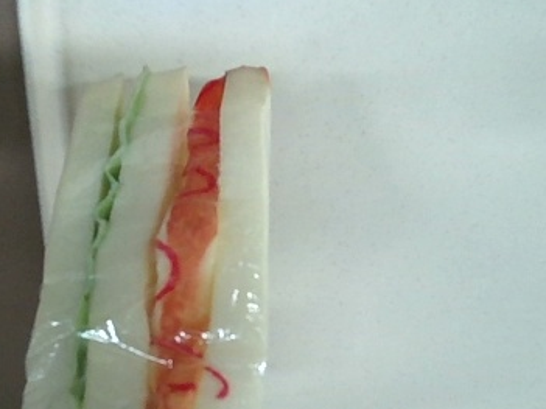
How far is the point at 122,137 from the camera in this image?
0.459ft

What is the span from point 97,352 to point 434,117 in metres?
0.158

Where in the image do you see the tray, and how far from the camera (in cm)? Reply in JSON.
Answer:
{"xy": [475, 202], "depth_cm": 23.6}

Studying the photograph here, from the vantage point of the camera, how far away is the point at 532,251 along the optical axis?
0.804 feet

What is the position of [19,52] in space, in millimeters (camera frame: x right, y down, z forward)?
(-84, -51, 198)

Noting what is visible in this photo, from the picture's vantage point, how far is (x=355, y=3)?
209 mm

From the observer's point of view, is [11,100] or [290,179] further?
[290,179]

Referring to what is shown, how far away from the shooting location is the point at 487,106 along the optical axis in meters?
0.225

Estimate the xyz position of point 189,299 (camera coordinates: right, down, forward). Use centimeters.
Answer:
(-1.6, 1.8, 11.4)

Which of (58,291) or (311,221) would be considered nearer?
(58,291)

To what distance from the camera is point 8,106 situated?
20.2cm

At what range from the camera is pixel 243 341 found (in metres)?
0.112

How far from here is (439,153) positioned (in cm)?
22.8

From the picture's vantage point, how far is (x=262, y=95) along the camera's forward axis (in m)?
0.149

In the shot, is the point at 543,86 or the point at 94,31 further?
the point at 543,86

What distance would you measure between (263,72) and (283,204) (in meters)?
0.076

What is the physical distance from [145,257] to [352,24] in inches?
5.01

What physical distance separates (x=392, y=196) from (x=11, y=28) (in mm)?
146
